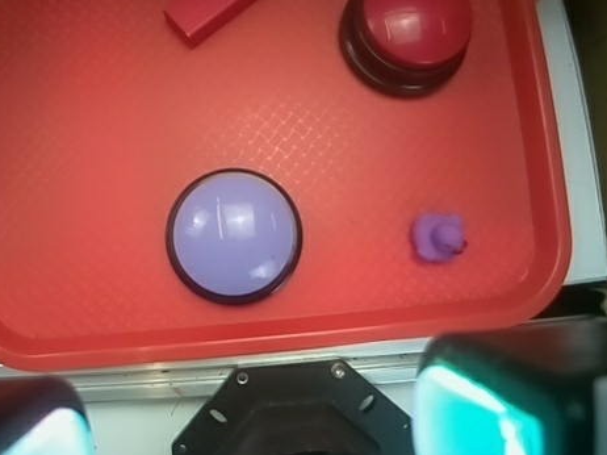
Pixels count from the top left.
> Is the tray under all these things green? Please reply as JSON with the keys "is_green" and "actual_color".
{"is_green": false, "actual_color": "red"}
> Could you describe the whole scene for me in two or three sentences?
A textured tray with a raised rim fills most of the view, and a few colorful objects are spread across it, including two round dome buttons, a small purple figure and a block cut off at the top edge. Below the tray is a pale surface with a metallic strip. Dark gripper parts show along the bottom, with a bright teal glow at the lower right.
> Depth of the orange-red tray at pixel [71, 111] from the viewer?
About 28.8 cm.
> How far apart are the lavender-blue dome button at pixel [237, 236] and the point at [317, 33] in real space, point to point?
Just about 16.0 cm.
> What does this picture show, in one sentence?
It looks down on a tray holding two dome-shaped buttons, a small purple figure and part of a block, with parts of a gripper along the bottom edge.
